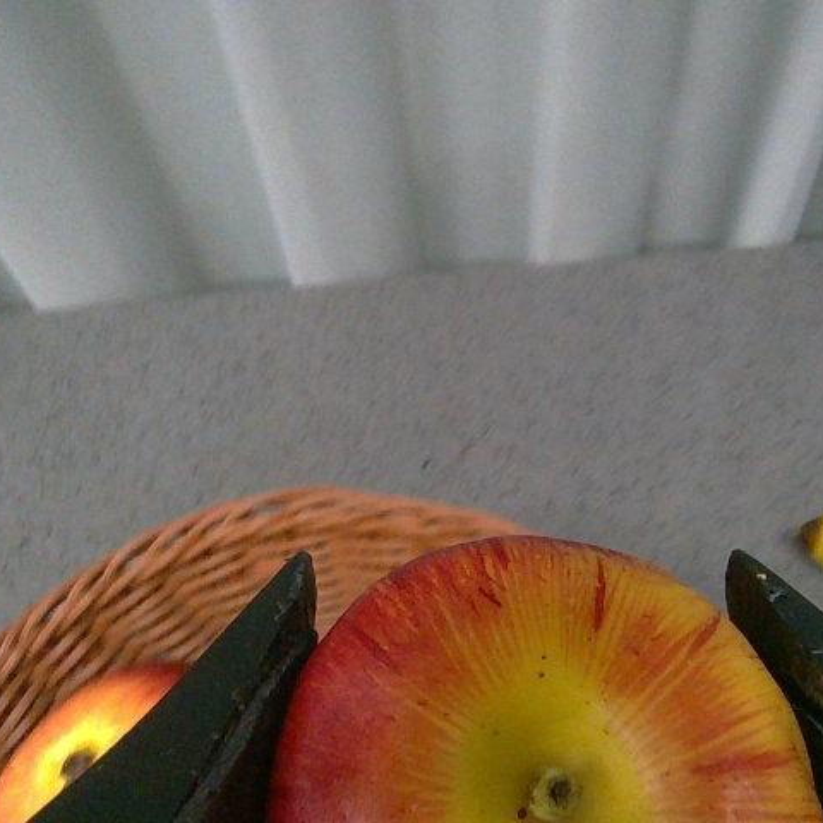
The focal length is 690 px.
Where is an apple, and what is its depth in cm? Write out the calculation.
Location: (511, 678)
Edge pixels: (299, 678), (772, 678)
Span in pixels = 772 − 299 = 473 px
Real span ≈ 5.2 cm
Depth = focal length × real span / span in pixels = 690 × 5.2 / 473 = 7.6 cm
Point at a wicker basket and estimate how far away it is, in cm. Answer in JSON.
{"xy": [174, 587], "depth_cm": 20.9}
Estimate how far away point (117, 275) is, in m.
0.39
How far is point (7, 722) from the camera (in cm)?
18.7
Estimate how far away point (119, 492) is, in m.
0.31
